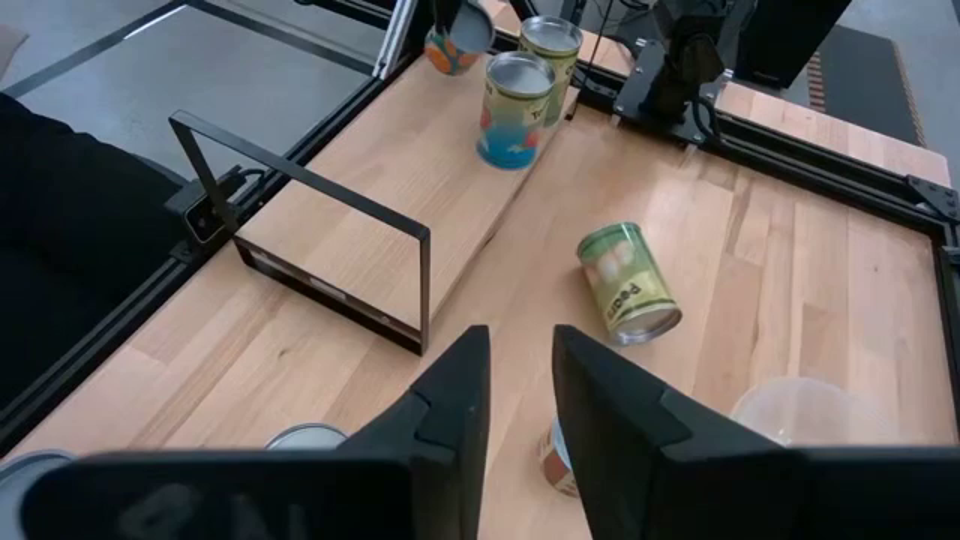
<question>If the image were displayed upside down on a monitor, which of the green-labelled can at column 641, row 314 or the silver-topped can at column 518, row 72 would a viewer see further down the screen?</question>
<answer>The silver-topped can.</answer>
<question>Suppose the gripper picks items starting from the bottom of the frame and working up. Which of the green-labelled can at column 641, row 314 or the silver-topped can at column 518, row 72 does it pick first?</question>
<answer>The green-labelled can.</answer>
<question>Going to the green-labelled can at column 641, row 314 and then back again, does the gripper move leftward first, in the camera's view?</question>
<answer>No.</answer>
